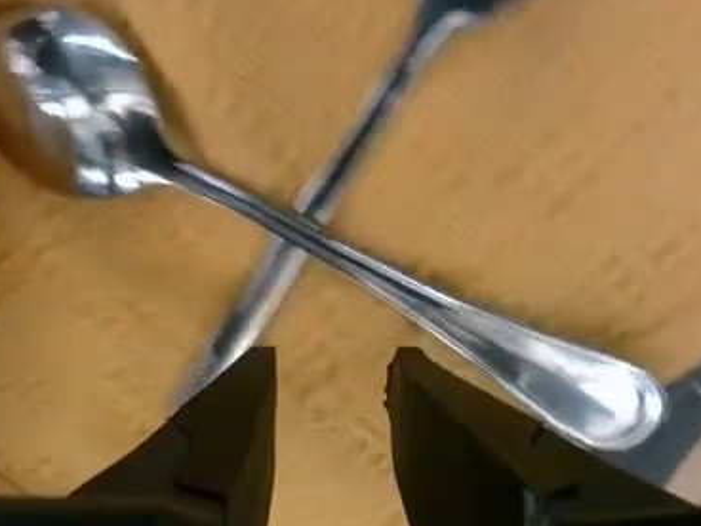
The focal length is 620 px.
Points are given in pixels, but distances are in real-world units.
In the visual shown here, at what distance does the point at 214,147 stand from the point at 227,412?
0.07 meters

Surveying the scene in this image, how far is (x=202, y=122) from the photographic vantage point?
0.13 metres

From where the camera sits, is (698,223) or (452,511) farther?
(698,223)

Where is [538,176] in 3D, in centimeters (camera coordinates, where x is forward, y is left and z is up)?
(13.2, -3.7, 1.8)

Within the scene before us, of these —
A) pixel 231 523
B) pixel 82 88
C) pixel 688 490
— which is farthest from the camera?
pixel 688 490

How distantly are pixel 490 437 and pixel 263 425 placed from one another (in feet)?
0.10

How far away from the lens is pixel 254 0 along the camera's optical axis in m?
0.12

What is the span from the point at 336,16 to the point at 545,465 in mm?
90

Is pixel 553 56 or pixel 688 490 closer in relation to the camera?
pixel 553 56

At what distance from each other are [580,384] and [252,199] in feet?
0.27

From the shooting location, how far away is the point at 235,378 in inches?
3.47

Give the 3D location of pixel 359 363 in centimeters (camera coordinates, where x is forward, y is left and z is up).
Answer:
(14.3, -0.1, -2.3)

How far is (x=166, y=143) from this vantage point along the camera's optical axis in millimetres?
128

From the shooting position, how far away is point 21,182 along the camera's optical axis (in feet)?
0.43

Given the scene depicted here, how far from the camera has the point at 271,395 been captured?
89mm

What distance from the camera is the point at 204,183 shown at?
0.13 metres

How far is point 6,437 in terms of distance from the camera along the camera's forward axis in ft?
0.50

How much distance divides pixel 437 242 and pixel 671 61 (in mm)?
56

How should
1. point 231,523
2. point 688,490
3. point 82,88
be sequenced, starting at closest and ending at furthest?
point 231,523 → point 82,88 → point 688,490

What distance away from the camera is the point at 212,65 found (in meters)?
0.12

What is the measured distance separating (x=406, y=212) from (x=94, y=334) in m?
0.08

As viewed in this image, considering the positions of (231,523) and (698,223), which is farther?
(698,223)

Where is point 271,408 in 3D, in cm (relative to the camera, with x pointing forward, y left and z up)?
(9.0, 1.2, -2.1)
